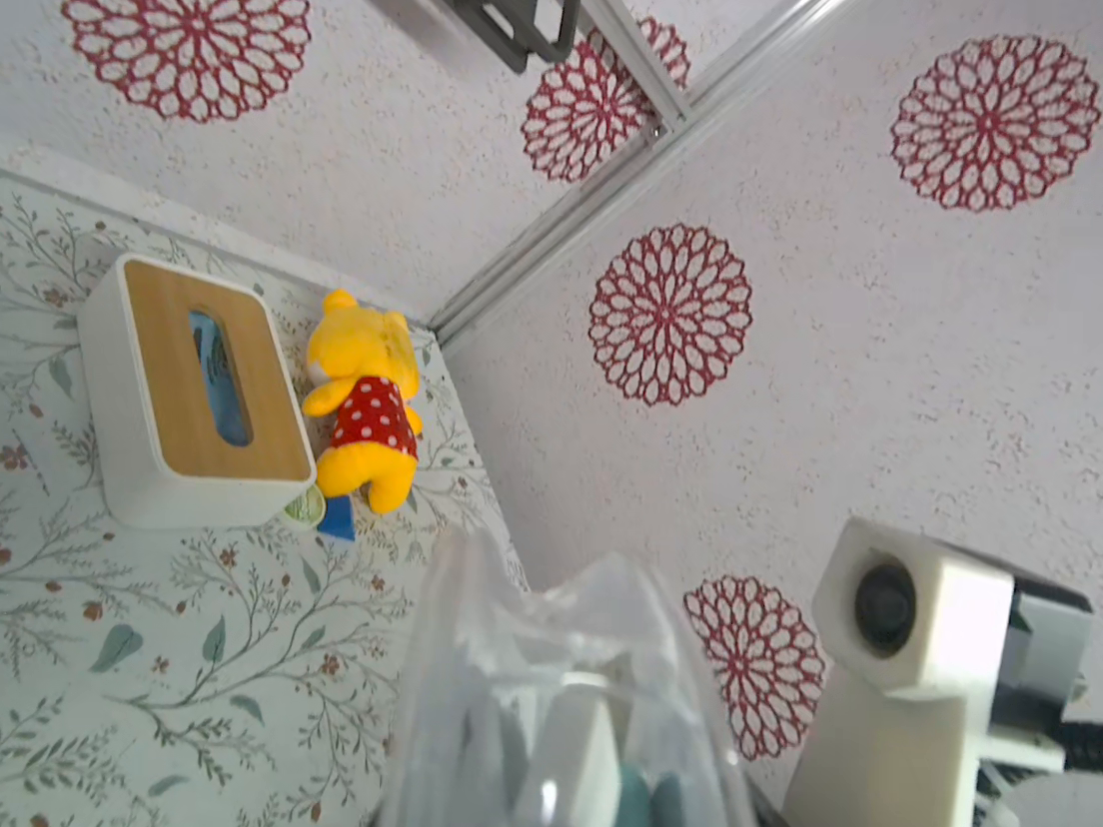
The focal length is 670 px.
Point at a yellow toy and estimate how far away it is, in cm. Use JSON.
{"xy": [362, 364], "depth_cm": 63.4}
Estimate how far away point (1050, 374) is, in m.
0.61
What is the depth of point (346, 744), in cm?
47.3
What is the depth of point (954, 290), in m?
0.66
